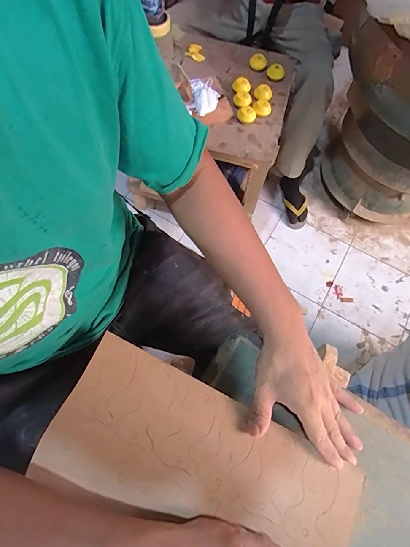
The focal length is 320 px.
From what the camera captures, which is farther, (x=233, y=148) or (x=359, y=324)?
(x=359, y=324)

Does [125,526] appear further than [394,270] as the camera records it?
No

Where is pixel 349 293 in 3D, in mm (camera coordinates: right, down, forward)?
(547, 74, 1213)

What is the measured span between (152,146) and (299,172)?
102.7cm

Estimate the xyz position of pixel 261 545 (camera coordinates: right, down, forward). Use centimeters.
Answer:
(5.9, 28.3, 33.3)

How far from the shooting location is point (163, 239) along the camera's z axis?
0.539 m

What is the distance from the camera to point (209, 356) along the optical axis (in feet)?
1.931

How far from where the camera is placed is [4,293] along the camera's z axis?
0.297 meters

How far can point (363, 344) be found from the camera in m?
1.142

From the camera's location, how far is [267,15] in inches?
45.12

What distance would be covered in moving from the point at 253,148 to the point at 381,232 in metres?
0.769

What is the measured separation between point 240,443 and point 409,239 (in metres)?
1.273

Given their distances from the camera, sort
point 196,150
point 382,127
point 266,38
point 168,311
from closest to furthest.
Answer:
1. point 196,150
2. point 168,311
3. point 382,127
4. point 266,38

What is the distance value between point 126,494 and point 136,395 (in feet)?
0.337

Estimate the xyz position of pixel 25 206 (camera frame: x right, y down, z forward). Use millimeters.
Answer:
(-138, -52, 246)

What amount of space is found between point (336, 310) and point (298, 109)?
0.733 metres

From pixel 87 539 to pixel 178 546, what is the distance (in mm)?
84

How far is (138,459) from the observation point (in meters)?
0.369

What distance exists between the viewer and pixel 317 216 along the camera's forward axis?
1344 millimetres

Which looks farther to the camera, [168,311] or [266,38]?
[266,38]

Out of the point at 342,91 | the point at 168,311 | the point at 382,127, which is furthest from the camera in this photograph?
the point at 342,91

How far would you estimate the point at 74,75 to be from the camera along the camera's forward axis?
23.1 cm

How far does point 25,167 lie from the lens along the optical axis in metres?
0.228
